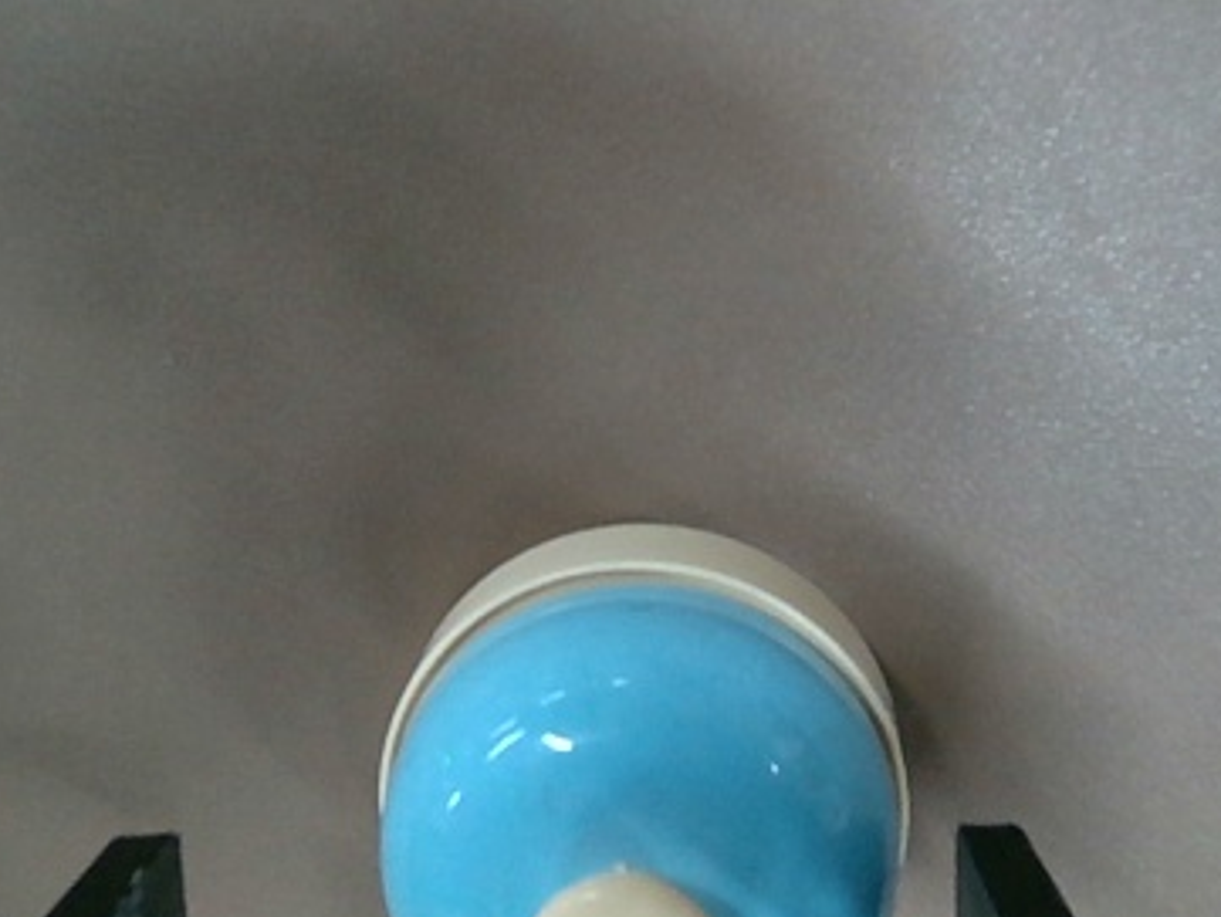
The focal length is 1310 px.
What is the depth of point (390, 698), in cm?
16.5
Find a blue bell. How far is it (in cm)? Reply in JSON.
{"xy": [644, 874], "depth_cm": 12.6}
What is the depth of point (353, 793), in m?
0.168
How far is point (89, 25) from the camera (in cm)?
15.1
